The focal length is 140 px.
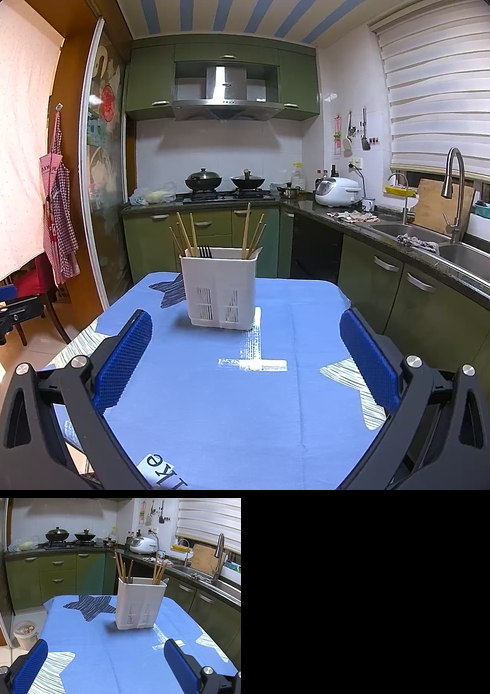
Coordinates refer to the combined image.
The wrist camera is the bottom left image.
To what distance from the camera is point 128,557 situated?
145.3cm

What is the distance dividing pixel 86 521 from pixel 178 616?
2067 millimetres

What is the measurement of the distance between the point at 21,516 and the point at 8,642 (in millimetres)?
1673

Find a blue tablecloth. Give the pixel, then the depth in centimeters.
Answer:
(107,669), 30.3 centimeters

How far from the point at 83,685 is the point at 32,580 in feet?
5.100

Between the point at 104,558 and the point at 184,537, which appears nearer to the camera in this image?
the point at 184,537

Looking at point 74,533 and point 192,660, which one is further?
point 74,533

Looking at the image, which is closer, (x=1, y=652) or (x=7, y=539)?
(x=1, y=652)

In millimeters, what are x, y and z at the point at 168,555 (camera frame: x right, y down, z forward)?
(608, -498, 1648)

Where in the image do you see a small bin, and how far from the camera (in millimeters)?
(25, 634), 1016 millimeters

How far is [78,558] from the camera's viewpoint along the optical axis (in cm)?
164.8

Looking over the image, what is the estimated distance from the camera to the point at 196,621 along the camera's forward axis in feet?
2.992

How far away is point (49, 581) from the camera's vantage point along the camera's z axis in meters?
1.562

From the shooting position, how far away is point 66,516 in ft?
5.847

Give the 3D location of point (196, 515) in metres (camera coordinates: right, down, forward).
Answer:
(0.920, -0.940, 1.296)

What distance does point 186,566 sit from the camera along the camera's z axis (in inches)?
53.94

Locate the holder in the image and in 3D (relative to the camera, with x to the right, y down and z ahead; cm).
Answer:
(139, 607), at (5.8, 3.4, 42.8)

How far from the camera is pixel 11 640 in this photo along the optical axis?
3.519 feet

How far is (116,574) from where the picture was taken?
170.6cm

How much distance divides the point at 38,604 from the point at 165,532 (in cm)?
189.4
